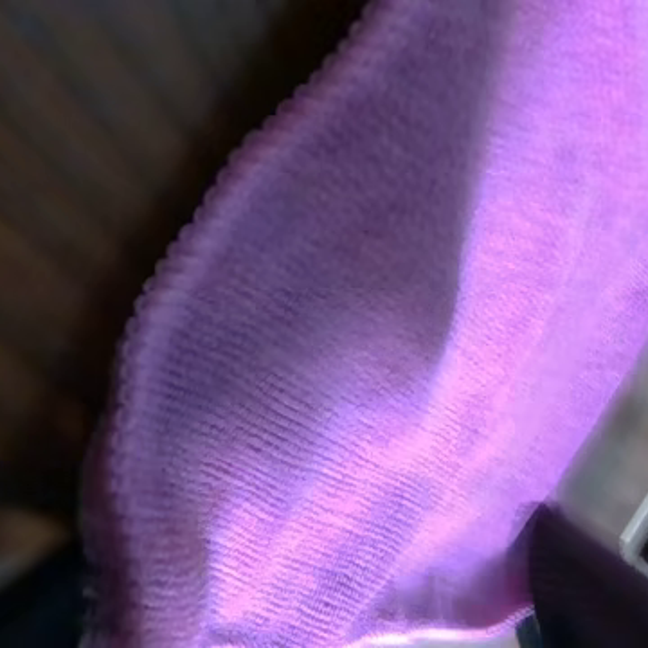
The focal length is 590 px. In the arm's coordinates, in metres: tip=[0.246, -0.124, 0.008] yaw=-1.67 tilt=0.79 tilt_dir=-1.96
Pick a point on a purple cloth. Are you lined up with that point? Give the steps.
Purple cloth: at (467, 215)
Spot straight below the gripper: (233, 457)
Error right in the image ~ 0.065 m
Error up in the image ~ 0.027 m
Image right, in the arm's axes = (cos(yaw), sin(yaw)) = (cos(-1.67), sin(-1.67)) = (-0.099, -0.995)
Image up, in the arm's axes = (-sin(yaw), cos(yaw)) = (0.995, -0.099)
Move = error right * image right + error up * image up = 0.065 * (-0.099, -0.995) + 0.027 * (0.995, -0.099) = (0.020, -0.067) m
Target = tip + move = (0.246, -0.124) + (0.020, -0.067) = (0.266, -0.191) m
Distance to move = sqrt(0.020**2 + (-0.067)**2) = 0.070 m
Lined up (within 0.02 m)? 0.070 >= 0.02, so no
